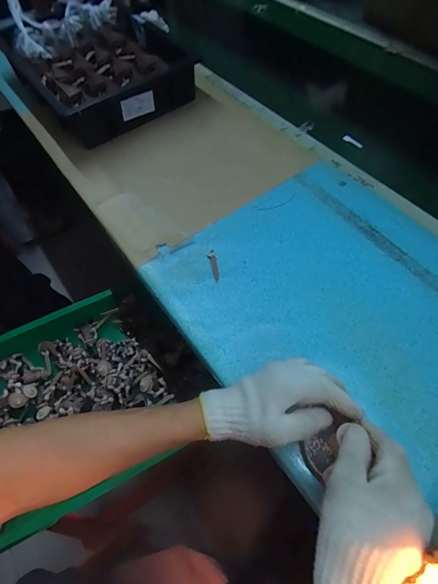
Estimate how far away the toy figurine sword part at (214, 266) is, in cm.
53.8
